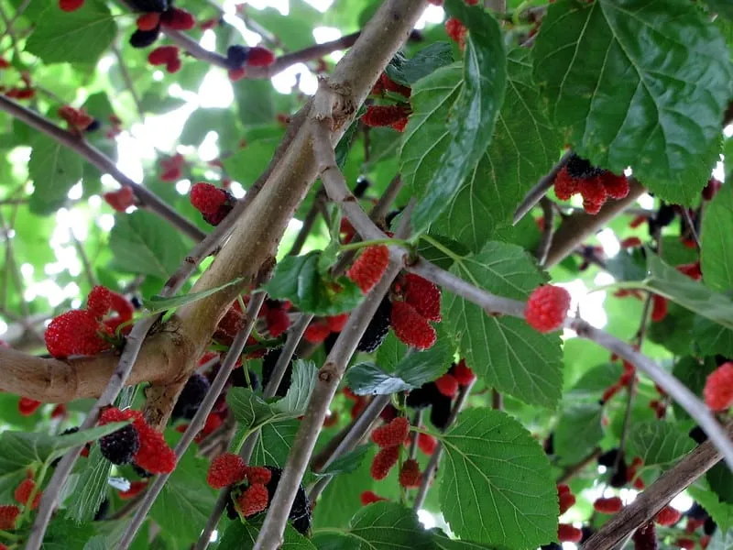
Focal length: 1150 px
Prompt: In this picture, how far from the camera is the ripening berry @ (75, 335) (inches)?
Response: 14.4 in

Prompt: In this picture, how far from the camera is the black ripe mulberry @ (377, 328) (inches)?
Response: 16.4 in

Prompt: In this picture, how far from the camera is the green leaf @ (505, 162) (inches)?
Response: 16.0 in

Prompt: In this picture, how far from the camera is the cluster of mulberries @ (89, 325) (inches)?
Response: 14.5 in

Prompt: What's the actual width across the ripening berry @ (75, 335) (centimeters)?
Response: 1.4 cm

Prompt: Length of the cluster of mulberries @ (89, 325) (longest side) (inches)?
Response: 1.2 in

